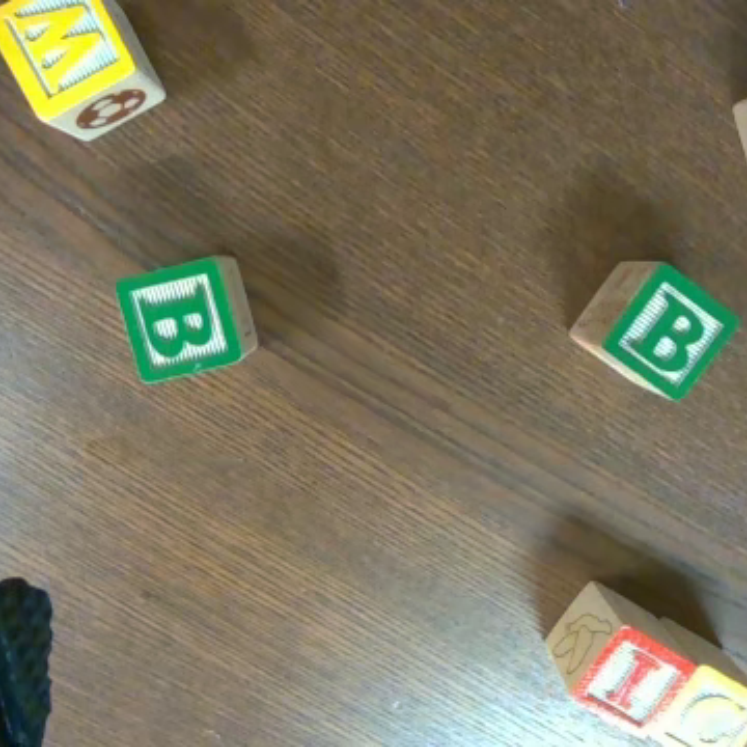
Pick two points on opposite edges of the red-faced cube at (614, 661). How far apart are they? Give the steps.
True size ≈ 3.6 cm
Edges: (584, 703), (649, 614)
Size in the image = sqrt((649 - 584)^2 + (703 - 614)^2) = 110 px
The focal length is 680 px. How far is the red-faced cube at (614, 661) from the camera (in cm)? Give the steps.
Depth = focal length * true size / size in the image = 680 * 3.6 / 110 = 22.3 cm
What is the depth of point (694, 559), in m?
0.237
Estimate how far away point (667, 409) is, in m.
0.228
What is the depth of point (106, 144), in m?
0.209
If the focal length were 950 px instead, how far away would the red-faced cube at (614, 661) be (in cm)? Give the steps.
Depth = focal length * true size / size in the image = 950 * 3.6 / 110 = 31.1 cm
